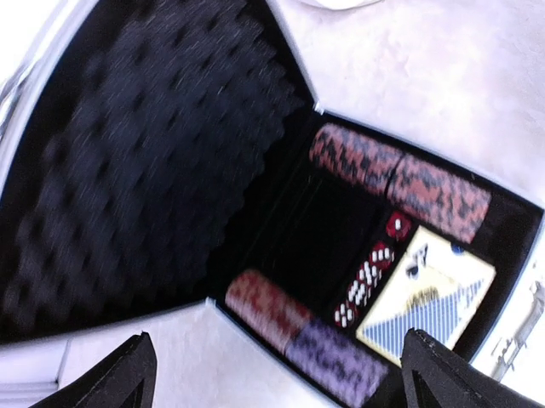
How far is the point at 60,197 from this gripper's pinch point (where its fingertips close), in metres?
0.10

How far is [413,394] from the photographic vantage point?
8.0 centimetres

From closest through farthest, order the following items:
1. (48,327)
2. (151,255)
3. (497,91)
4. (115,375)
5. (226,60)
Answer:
(115,375) → (48,327) → (226,60) → (151,255) → (497,91)

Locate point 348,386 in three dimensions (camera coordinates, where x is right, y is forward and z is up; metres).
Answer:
(0.051, 0.174, -0.124)

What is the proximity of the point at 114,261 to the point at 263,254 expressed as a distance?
0.13 meters

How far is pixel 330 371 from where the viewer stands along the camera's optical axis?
0.18 meters

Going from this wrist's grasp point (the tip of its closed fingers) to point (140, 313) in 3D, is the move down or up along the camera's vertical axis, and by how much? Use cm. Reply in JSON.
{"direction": "down", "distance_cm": 2.0}

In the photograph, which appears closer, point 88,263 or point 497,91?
point 88,263

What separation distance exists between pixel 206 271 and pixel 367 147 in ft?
0.54

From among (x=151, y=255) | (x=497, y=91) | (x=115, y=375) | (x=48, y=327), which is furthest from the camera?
(x=497, y=91)

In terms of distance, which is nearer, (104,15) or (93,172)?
(104,15)

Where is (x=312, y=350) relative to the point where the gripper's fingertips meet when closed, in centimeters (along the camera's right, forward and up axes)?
(2.6, 9.9, -5.2)

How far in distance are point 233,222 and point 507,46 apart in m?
0.32

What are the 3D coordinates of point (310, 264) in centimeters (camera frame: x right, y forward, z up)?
(3.0, 23.8, -4.9)

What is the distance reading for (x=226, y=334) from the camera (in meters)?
0.28

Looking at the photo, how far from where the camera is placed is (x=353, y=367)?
0.18 metres

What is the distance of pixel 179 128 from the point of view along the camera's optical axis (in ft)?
0.47

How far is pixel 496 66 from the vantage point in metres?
0.21

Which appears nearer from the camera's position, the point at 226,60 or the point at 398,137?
the point at 226,60

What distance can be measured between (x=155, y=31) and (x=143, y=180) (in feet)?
0.24

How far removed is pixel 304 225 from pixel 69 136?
0.19 meters

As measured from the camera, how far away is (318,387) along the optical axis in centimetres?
19.1

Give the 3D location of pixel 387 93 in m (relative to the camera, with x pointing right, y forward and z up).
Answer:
(0.108, 0.259, 0.106)

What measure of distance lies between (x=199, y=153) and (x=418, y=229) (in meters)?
0.16

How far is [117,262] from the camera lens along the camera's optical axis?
0.15 meters

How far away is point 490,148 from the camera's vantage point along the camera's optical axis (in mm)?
201

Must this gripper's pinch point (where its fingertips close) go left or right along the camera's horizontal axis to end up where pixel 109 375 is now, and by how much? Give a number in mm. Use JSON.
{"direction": "left", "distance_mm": 47}
